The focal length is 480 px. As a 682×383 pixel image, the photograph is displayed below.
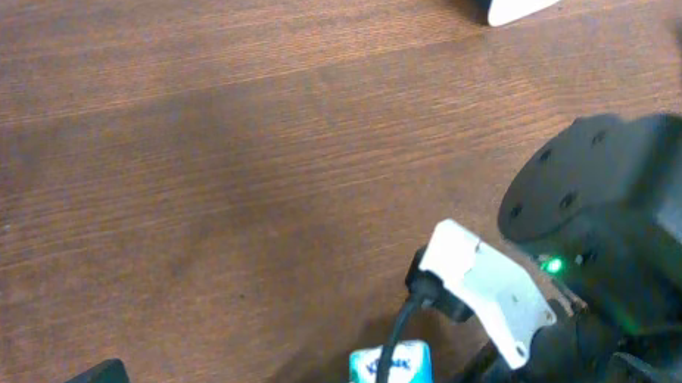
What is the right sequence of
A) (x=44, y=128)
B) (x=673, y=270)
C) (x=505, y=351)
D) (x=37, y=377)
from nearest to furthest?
(x=673, y=270) < (x=505, y=351) < (x=37, y=377) < (x=44, y=128)

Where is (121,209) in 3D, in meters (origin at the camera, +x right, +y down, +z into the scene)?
(-0.160, 0.014, 0.360)

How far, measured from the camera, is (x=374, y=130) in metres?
0.385

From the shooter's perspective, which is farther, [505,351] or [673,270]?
[505,351]

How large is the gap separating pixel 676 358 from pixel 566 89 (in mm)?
305

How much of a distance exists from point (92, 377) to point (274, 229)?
27.3cm

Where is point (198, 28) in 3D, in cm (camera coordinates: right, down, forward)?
(-11.7, -13.4, 41.0)

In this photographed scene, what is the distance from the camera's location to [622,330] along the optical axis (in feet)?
0.527

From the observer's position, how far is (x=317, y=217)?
1.184 ft

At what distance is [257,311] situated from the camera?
1.109 ft

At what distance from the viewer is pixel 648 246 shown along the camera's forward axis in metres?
0.133

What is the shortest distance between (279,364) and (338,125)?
185 mm

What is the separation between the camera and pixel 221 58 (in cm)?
40.2

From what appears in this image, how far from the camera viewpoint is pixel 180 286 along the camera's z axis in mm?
343

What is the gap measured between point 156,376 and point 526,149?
1.061 ft

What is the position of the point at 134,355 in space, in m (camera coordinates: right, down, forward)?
(-0.139, 0.112, 0.327)

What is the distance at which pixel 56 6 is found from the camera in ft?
1.353

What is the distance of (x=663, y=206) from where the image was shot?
12.6 centimetres

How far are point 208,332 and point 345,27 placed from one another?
0.268 m

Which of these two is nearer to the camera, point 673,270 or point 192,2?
point 673,270

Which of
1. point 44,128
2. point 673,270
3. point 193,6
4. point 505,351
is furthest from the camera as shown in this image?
point 193,6

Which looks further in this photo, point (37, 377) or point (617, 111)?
point (617, 111)

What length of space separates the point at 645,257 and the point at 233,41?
35.4 cm
